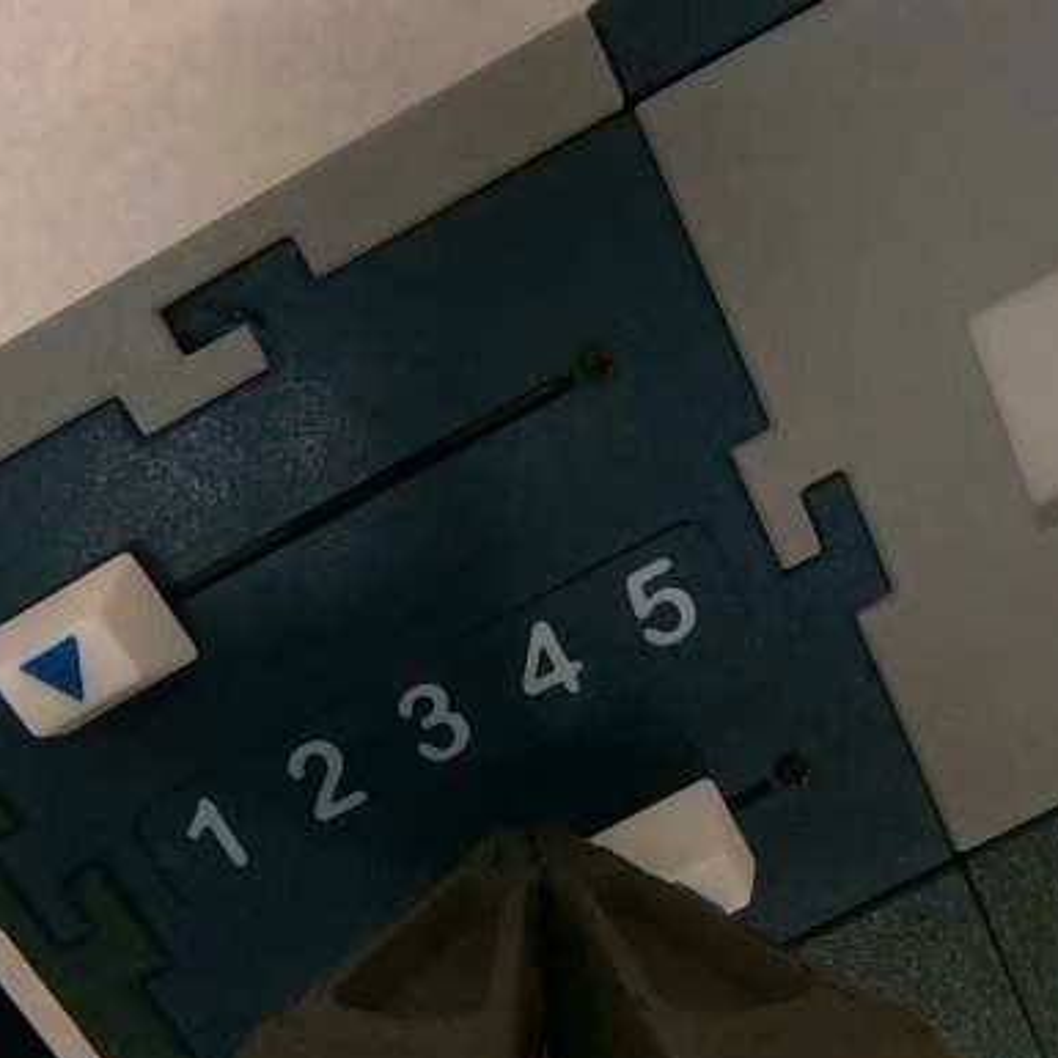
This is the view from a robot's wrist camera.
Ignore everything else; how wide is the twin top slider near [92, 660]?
1.9 cm
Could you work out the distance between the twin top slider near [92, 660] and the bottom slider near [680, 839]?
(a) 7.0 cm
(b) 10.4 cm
(a) 7.0 cm
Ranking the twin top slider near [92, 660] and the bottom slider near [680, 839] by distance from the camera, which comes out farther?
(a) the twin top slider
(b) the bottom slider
(b) the bottom slider
